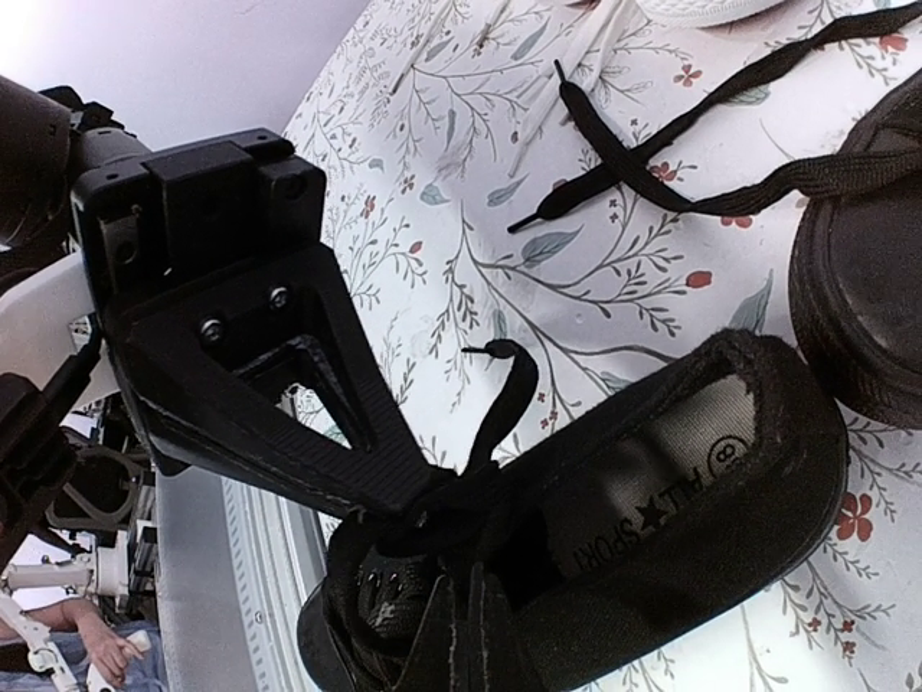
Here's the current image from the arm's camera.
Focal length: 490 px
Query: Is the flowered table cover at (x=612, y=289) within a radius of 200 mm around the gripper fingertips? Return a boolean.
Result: true
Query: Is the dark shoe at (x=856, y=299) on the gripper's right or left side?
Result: right
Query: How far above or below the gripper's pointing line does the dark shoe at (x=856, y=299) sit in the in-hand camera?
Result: 62 mm up
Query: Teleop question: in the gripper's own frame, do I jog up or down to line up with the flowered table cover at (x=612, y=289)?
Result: up
